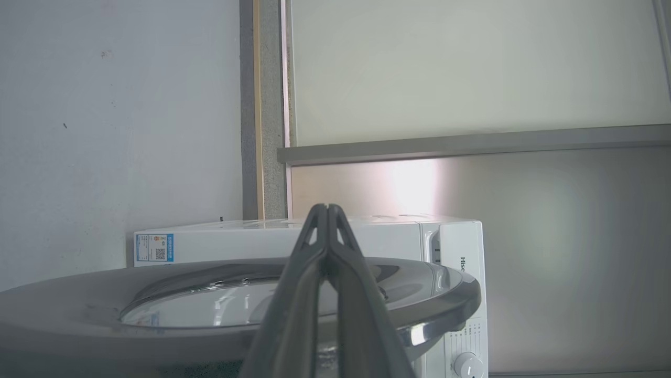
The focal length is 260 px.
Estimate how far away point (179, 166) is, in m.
0.88
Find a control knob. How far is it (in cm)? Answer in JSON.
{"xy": [468, 363], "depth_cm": 47.3}
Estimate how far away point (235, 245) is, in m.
0.58
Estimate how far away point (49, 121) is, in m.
0.49
